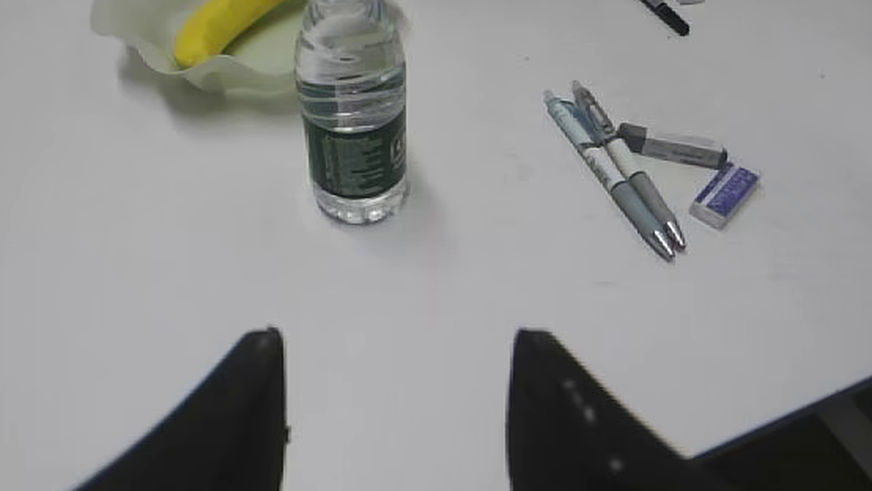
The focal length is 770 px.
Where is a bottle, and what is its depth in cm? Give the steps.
Position in the image: (348, 60)
Edges: (296, 75), (405, 74)
Span in pixels = sqrt((405 - 296)^2 + (75 - 74)^2) = 109 px
True span: about 5.5 cm
Depth = focal length * true span / span in pixels = 770 * 5.5 / 109 = 38.9 cm
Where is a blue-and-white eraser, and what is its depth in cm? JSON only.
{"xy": [718, 202], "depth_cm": 44.9}
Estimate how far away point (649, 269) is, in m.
0.43
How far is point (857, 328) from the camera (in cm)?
40.0
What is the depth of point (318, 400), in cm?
38.2
